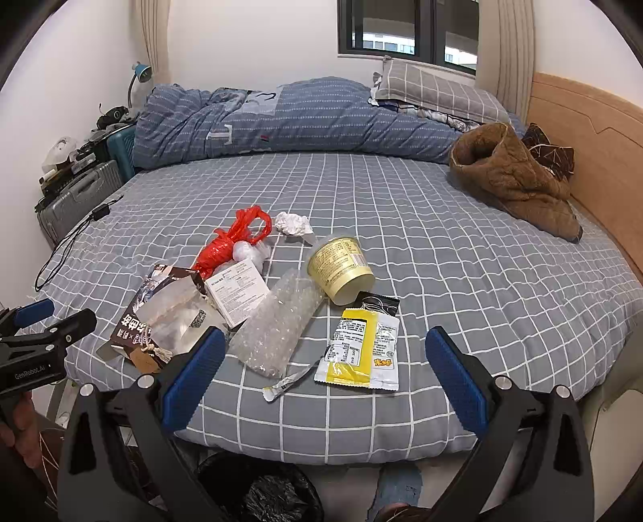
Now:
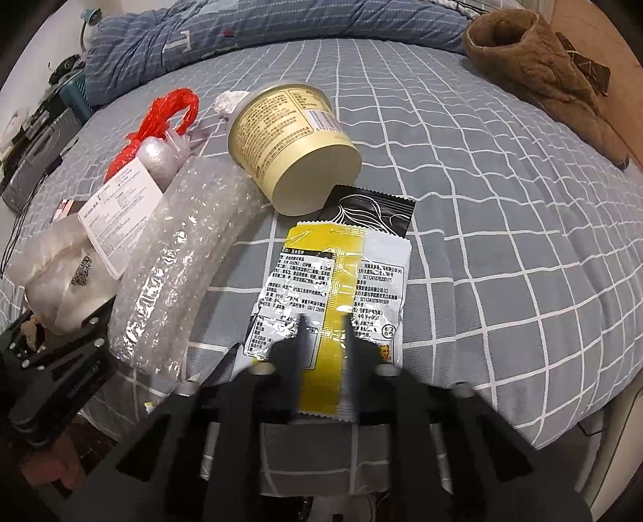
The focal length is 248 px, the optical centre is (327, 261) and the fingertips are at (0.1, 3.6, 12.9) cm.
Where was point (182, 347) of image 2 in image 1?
[284, 365]
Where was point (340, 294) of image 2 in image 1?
[366, 339]
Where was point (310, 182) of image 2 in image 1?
[350, 290]
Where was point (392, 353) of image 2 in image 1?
[389, 364]
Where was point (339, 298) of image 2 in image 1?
[365, 340]
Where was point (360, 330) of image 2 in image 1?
[377, 352]
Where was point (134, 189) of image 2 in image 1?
[248, 277]
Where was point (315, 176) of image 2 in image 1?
[353, 287]
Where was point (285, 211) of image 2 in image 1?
[338, 303]
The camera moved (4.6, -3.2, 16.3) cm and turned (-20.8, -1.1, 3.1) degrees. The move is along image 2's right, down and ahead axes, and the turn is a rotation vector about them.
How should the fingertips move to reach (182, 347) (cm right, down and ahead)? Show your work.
In image 1: (284, 365)
Lens distortion: too large to triangulate
Estimated depth ≈ 12.5 cm
Right of the camera ≈ -8.8 cm
Down from the camera ≈ 5.2 cm
Offset = (right, down, depth) − fingertips = (-8.8, 5.2, 12.5) − (0.1, 3.6, 12.9) = (-8.9, 1.6, -0.4) cm
Between the fingers? no
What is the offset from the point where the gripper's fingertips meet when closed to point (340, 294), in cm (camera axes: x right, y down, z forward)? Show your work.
In image 1: (366, 339)
Lens distortion: too large to triangulate
Estimated depth ≈ 12.4 cm
Right of the camera = (x − centre x) × depth ÷ focal length = (340 − 327) × 12.4 ÷ 248 = 0.7 cm
Down from the camera = (y − centre y) × depth ÷ focal length = (294 − 261) × 12.4 ÷ 248 = 1.6 cm
Offset = (right, down, depth) − fingertips = (0.7, 1.6, 12.4) − (0.1, 3.6, 12.9) = (0.6, -2.0, -0.5) cm
Between the fingers? no
